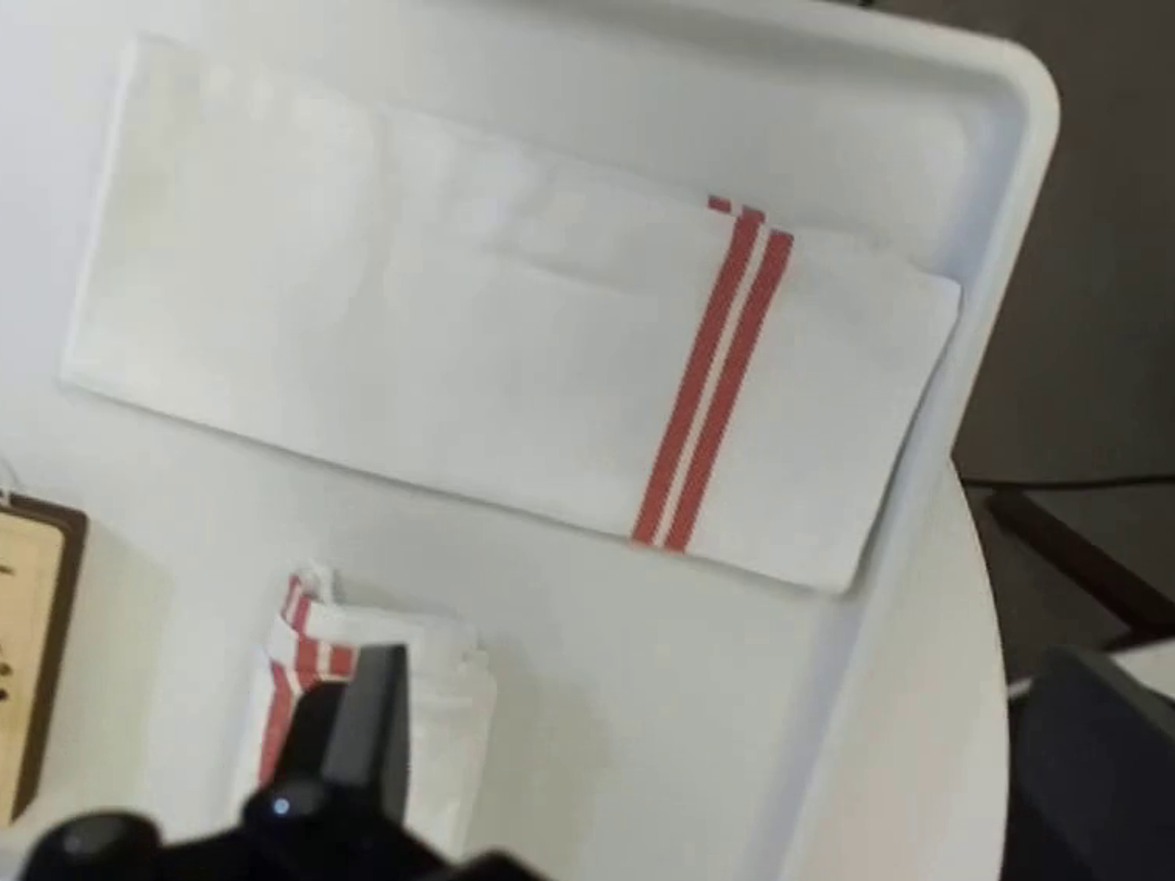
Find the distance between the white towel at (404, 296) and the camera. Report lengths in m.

0.476 metres

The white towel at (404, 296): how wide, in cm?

14.5 centimetres

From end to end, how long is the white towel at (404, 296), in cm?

34.8 centimetres

